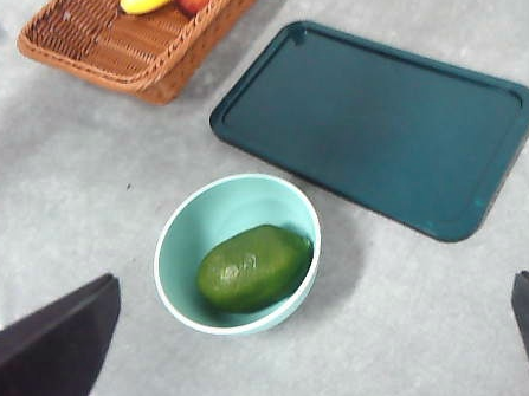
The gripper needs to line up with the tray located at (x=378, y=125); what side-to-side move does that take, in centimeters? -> 5.5 cm to the right
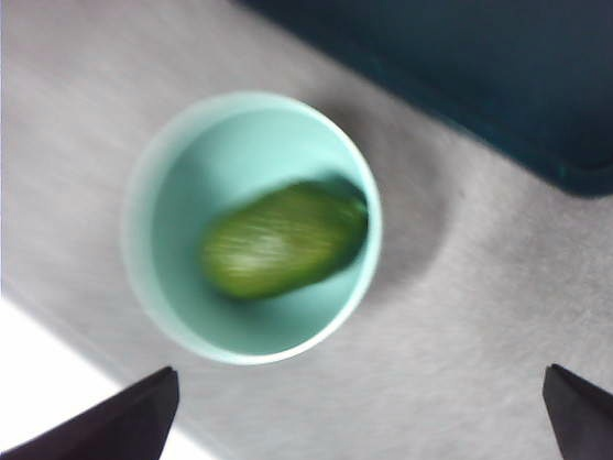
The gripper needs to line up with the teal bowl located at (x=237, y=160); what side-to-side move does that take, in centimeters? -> 6.5 cm to the left
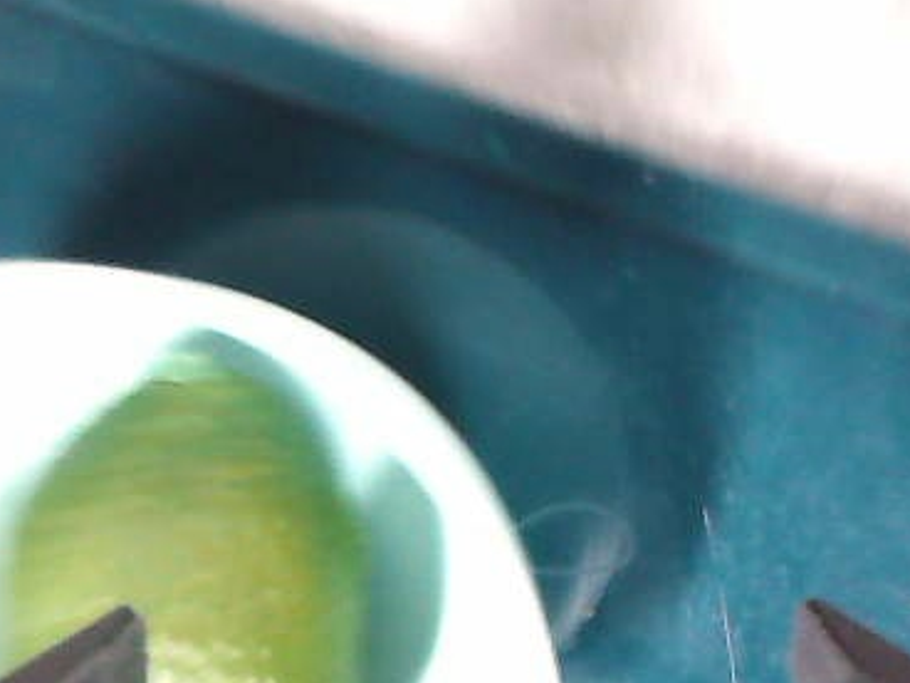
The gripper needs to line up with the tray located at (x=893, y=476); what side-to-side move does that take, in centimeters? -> 6.3 cm to the right
